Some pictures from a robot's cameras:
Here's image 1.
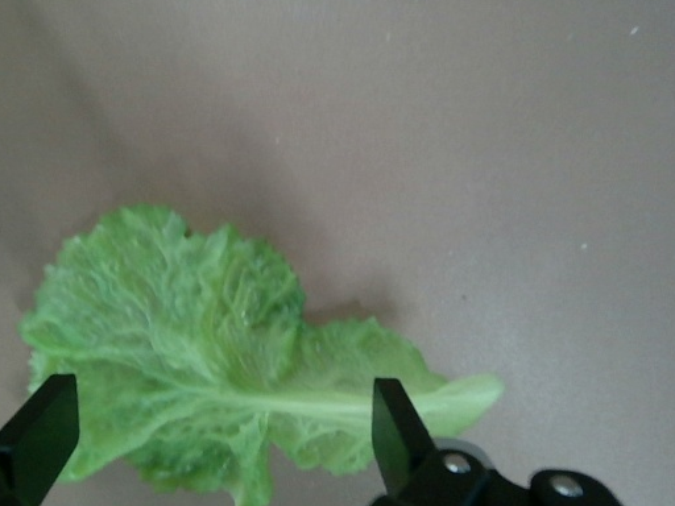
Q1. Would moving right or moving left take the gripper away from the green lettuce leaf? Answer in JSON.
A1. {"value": "right"}

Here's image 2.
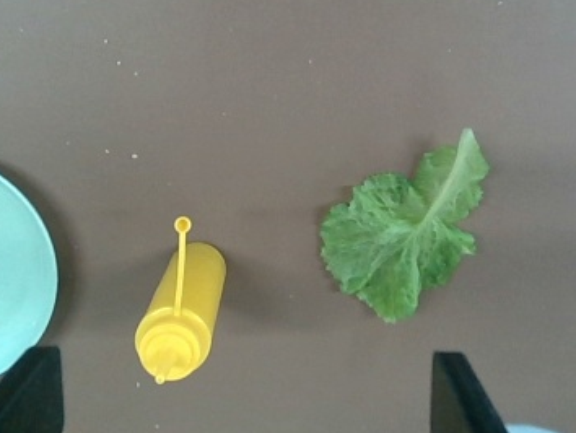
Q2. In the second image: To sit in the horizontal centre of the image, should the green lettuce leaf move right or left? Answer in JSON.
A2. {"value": "left"}

